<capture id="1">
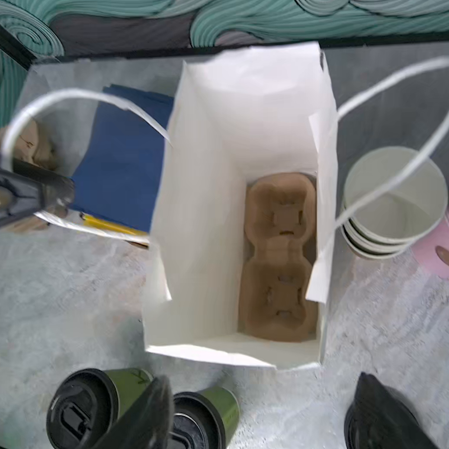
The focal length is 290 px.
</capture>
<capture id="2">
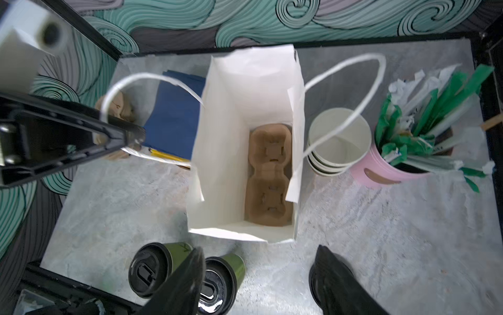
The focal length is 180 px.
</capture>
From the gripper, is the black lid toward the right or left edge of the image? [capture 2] left
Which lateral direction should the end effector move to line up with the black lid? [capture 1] left
